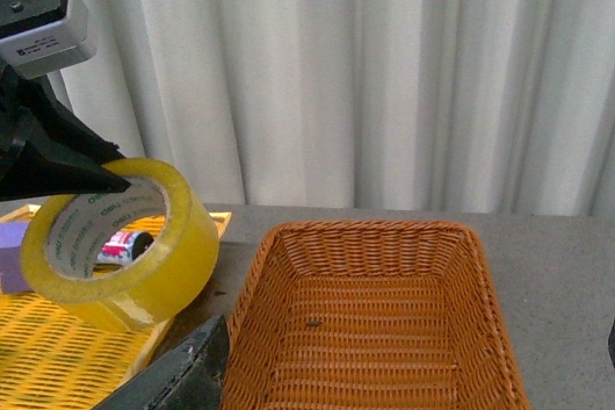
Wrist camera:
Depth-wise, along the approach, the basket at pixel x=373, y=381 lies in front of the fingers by 21.2 cm.
